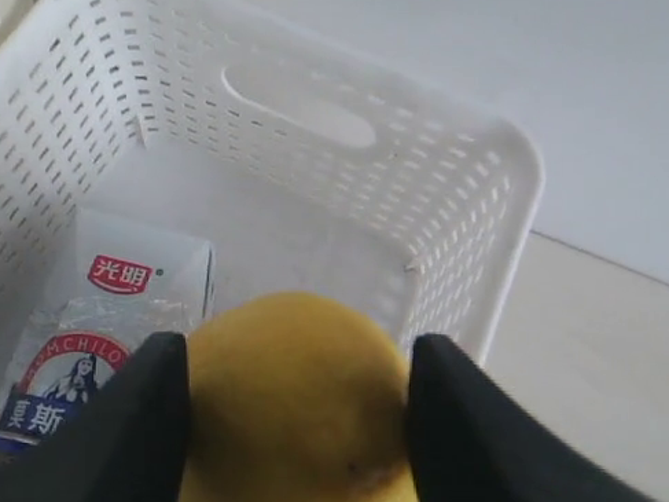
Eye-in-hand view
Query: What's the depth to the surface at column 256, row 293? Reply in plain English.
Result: Maybe 247mm.
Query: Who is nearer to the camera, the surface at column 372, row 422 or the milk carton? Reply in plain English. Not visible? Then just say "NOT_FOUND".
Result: Looks like the surface at column 372, row 422.
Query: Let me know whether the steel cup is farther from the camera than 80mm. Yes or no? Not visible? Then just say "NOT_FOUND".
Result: NOT_FOUND
